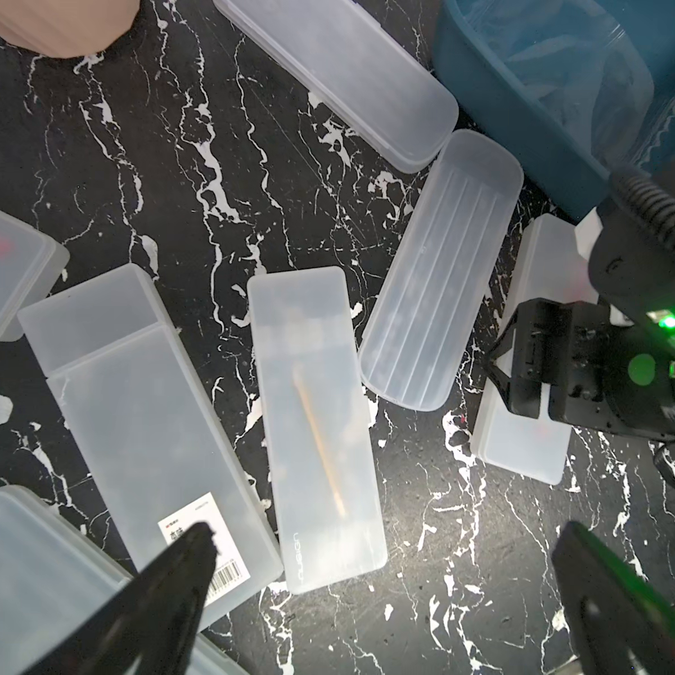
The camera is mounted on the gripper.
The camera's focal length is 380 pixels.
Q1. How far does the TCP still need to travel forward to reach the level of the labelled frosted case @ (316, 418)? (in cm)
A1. 14.1 cm or so.

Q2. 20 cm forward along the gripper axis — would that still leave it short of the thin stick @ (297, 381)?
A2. no

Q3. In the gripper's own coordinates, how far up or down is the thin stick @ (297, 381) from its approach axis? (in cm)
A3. In the tool frame, the vertical correction needed to align with the thin stick @ (297, 381) is 5.6 cm down.

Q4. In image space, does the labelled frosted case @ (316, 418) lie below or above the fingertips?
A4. In the picture, the labelled frosted case @ (316, 418) is above the fingertips.

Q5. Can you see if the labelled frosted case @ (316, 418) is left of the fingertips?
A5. yes

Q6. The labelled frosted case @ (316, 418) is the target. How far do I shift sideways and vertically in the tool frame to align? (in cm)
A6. Move the gripper 4.9 cm left and 7.8 cm down.

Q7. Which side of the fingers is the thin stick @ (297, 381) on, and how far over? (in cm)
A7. Approximately 6.1 cm left.

